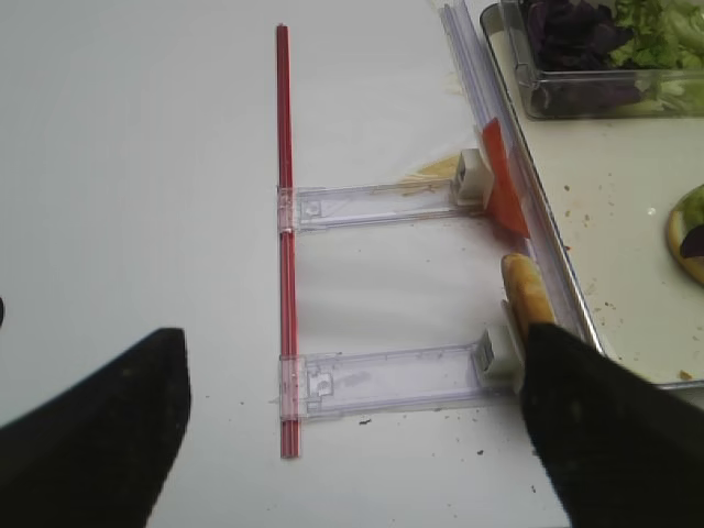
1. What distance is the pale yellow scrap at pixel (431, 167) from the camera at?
16.8 inches
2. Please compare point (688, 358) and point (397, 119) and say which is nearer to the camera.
point (688, 358)
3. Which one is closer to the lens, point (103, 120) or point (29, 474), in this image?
point (29, 474)
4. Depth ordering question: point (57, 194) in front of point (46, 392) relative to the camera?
no
